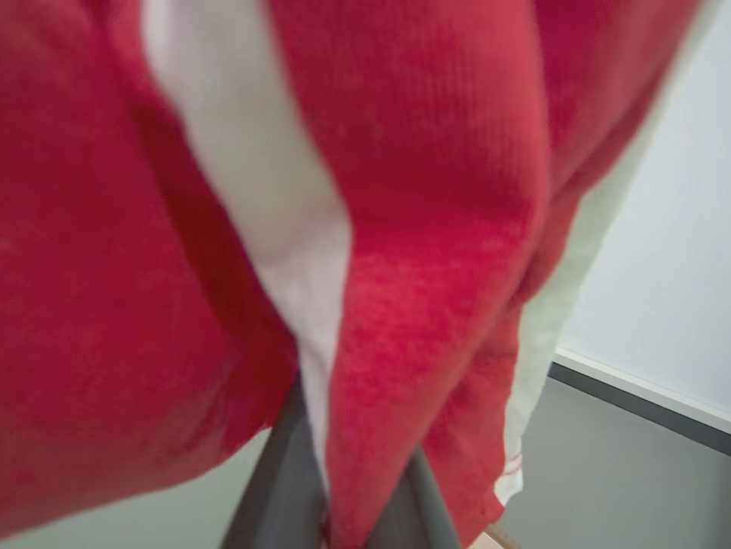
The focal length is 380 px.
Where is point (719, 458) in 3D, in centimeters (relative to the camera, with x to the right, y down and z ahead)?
(49.6, 25.5, 49.3)

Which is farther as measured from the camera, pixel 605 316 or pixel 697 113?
pixel 605 316

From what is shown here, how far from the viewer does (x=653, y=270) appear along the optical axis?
49.7 cm

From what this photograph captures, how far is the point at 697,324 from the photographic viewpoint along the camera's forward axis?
0.490 metres

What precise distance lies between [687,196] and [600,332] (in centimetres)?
24.0

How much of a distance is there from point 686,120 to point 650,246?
0.155 meters

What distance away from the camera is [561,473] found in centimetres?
51.2

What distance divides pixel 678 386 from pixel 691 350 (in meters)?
0.068

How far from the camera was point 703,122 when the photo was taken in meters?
0.394

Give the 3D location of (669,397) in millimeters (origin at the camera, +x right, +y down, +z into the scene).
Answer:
(457, 184, 547)

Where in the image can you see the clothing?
(397, 229)

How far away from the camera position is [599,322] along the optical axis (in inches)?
23.01

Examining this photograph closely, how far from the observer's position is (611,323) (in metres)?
0.572

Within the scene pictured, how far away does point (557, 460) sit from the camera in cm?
52.8

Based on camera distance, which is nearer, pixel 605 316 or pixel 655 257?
pixel 655 257

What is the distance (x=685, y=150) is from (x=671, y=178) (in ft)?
0.105

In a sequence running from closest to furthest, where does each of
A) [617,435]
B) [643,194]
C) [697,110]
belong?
[697,110] < [643,194] < [617,435]

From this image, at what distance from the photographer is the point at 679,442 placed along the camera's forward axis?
52.1 centimetres
